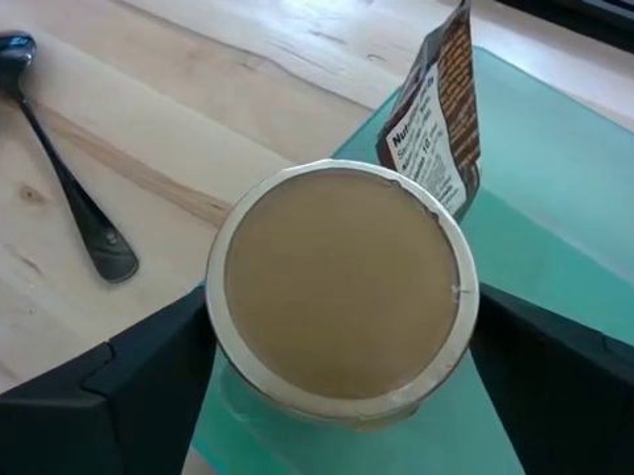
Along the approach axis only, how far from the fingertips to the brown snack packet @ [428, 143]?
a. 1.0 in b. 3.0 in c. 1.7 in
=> c.
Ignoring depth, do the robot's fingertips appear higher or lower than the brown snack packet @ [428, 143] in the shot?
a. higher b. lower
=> b.
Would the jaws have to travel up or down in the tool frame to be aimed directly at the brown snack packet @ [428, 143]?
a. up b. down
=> a.
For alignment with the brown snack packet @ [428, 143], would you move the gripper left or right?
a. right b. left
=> a.
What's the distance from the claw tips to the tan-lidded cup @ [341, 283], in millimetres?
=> 21 mm.
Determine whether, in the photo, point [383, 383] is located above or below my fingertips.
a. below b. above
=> a.
